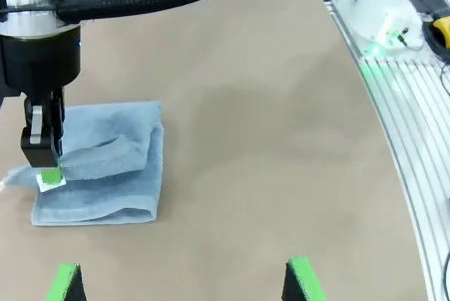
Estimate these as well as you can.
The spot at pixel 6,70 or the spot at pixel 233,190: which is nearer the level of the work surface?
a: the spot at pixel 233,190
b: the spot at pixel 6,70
a
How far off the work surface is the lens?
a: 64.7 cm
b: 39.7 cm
b
